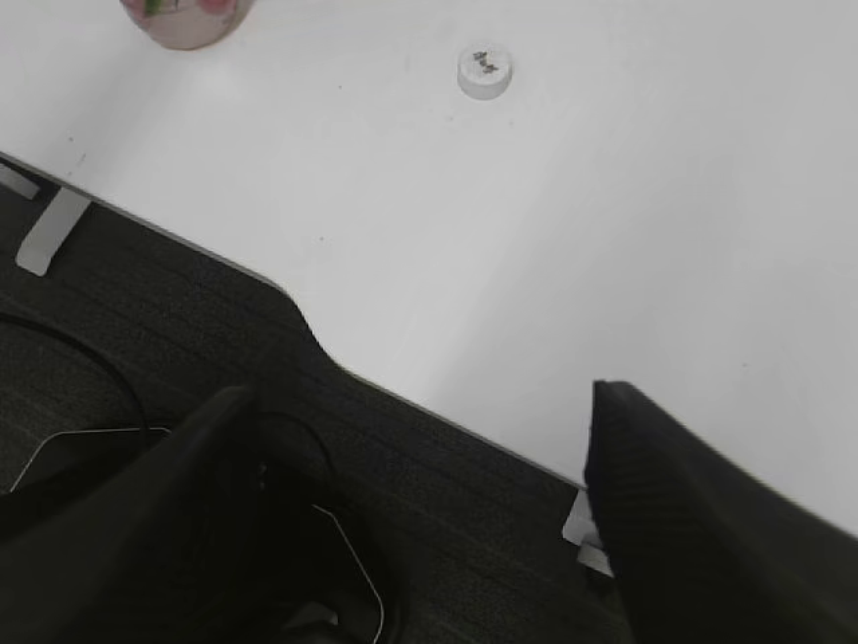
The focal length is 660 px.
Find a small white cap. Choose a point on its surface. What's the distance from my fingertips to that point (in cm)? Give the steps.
Where the fingertips would meet: pixel (425, 435), depth ≈ 12.1 cm
Small white cap: pixel (484, 63), depth ≈ 36.5 cm
Ahead = object depth − fingertip depth = 36.5 − 12.1 = 24.4 cm
Right of the fingertips ≈ 3.0 cm
Down from the fingertips ≈ -15.5 cm
Straight-line distance = √(ahead² + right² + down²) = √(24.4² + 3.0² + (-15.5)²) = 29.1 cm
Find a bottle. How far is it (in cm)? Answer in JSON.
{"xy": [174, 23], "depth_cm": 35.7}
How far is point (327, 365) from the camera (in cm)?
117.8
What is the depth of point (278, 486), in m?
1.10
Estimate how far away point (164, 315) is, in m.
1.22
